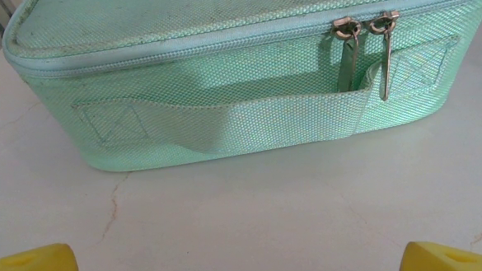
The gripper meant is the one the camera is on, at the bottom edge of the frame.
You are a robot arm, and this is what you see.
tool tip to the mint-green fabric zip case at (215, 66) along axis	7.2 cm.
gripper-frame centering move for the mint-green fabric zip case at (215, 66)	Left: 0.9 cm and up: 3.9 cm.
